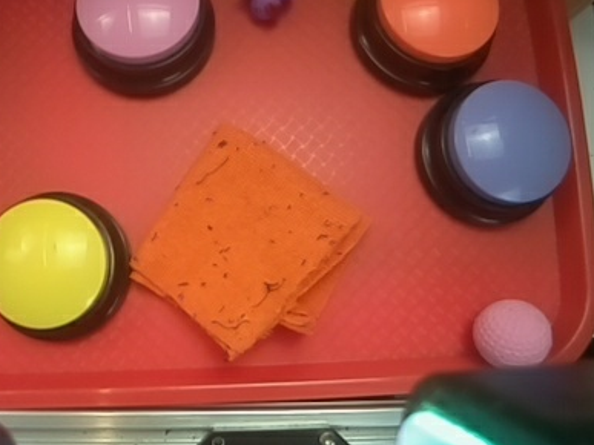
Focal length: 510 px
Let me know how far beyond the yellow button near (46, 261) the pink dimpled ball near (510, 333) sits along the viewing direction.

Roughly 4.5 cm.

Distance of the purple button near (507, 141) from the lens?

It's about 32.2 cm away.

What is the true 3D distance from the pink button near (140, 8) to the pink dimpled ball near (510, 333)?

It comes to 29.2 cm.

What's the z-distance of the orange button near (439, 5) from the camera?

It's 32.3 cm away.

